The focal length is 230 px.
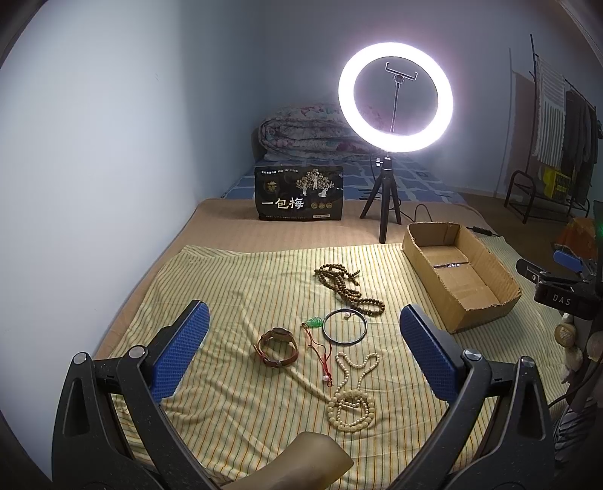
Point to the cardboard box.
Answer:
[505, 279]

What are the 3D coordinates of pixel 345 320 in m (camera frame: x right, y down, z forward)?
(0.069, 0.132, 0.352)

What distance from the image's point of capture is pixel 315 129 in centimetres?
118.1

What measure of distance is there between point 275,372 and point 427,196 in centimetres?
83.8

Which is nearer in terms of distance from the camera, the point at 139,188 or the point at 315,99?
the point at 139,188

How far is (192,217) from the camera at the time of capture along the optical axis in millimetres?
661

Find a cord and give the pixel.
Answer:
[325,361]

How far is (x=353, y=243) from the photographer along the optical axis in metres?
0.546

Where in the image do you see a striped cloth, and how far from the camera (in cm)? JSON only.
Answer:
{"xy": [233, 279], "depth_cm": 43.6}

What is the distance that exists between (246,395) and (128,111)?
57.9 cm

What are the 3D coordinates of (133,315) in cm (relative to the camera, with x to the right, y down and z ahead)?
(-32.4, 14.8, 34.2)

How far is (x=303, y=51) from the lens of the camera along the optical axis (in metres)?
1.252

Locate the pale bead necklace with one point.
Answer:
(352,396)

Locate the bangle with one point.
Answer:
(345,326)

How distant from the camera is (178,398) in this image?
22.8cm

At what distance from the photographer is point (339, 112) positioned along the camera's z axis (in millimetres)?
1117

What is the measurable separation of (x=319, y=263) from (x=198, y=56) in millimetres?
770

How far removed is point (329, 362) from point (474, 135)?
86.18 inches

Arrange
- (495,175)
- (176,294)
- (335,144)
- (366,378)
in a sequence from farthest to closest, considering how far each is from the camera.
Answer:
(495,175) > (335,144) > (176,294) > (366,378)

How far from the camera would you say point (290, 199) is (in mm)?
618

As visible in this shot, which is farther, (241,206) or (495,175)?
(495,175)

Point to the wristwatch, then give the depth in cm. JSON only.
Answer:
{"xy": [277, 347], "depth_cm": 31.8}

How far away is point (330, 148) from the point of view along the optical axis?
123.7 centimetres
